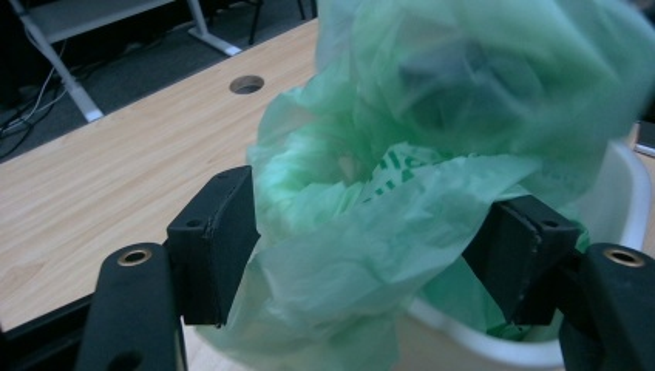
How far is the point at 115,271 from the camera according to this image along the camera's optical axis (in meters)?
0.064

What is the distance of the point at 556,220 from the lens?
7.3 centimetres

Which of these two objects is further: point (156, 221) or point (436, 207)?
point (156, 221)

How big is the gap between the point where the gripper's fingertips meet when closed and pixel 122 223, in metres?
0.296

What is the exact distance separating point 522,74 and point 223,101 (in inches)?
16.94

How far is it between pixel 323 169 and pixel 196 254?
0.078 metres

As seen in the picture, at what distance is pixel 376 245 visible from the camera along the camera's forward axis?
8.3cm

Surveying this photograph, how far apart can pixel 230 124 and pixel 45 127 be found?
63.92 inches

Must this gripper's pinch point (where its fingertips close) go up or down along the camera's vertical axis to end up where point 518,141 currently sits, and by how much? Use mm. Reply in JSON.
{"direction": "up", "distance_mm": 19}

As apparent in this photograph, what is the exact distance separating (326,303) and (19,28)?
7.148ft

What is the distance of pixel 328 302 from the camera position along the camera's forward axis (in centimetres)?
8.4

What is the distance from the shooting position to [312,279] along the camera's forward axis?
0.280 feet

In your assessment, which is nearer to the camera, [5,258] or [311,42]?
[5,258]

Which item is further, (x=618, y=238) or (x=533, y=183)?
(x=618, y=238)

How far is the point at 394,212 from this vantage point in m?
0.084

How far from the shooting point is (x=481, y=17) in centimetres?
7.3

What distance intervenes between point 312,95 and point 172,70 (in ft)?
6.420

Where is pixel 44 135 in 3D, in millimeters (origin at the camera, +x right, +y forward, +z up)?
(-1267, 1485, 226)

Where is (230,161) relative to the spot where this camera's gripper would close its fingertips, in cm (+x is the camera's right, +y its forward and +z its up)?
(-11.7, 25.9, 3.4)

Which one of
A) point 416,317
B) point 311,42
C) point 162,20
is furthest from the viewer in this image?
point 162,20

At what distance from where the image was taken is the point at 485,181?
0.083 metres

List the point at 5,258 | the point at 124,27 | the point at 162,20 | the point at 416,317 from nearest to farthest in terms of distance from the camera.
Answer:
the point at 416,317, the point at 5,258, the point at 124,27, the point at 162,20

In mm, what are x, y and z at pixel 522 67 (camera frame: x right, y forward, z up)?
(44, 75, 27)

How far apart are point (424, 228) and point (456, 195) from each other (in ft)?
0.037

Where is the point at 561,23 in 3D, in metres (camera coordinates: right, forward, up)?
(0.048, 0.068, 0.033)

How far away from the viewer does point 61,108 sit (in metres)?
1.618

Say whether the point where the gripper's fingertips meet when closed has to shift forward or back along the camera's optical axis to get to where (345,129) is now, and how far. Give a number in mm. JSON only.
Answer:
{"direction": "forward", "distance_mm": 30}
